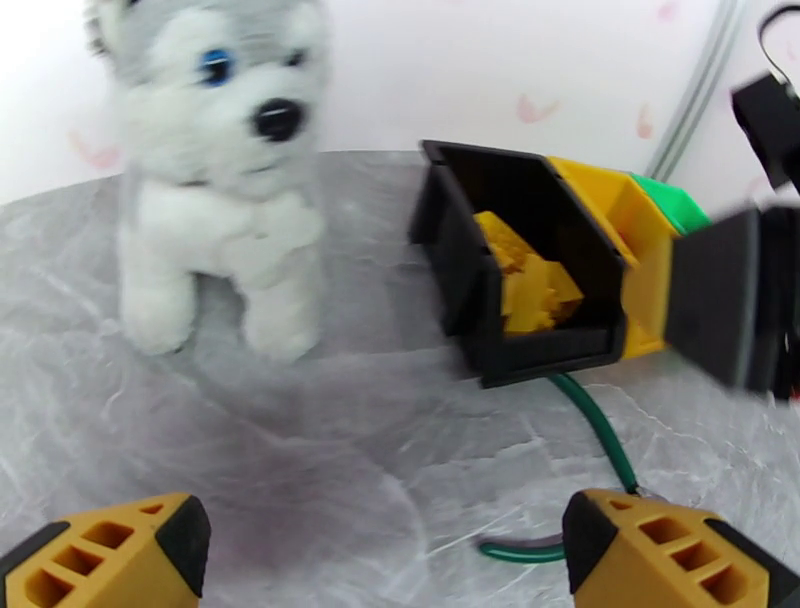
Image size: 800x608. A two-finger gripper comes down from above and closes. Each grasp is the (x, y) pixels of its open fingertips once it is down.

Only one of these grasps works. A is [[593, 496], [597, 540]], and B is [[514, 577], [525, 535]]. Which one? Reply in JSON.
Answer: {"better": "B", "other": "misses"}

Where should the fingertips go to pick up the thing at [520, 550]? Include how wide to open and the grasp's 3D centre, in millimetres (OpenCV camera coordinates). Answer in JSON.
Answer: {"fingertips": [[515, 583], [518, 531]], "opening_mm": 32, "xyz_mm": [72, 135, 196]}

